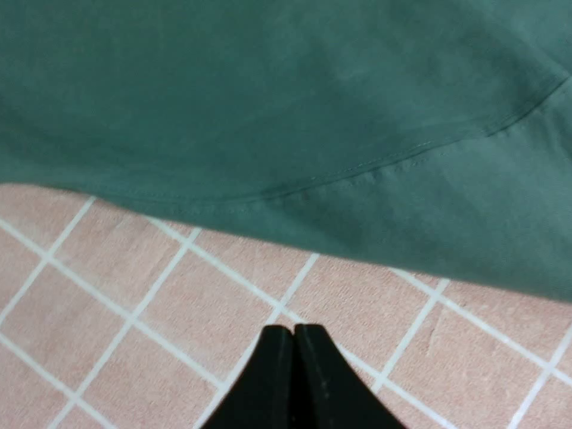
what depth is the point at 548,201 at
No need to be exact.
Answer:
0.22 metres
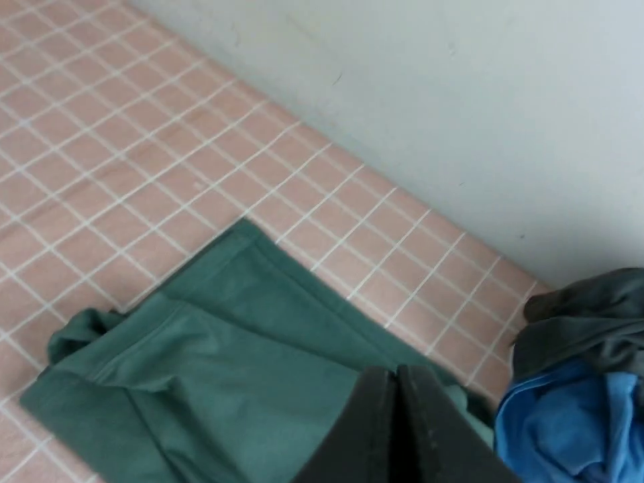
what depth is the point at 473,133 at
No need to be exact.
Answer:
0.60 metres
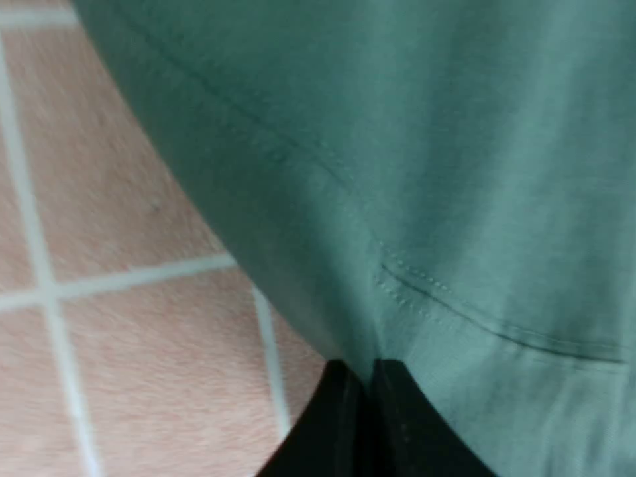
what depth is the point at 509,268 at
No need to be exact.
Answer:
0.15 metres
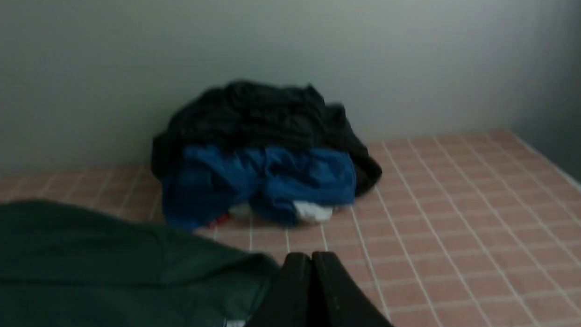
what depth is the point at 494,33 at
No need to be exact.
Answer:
0.69 metres
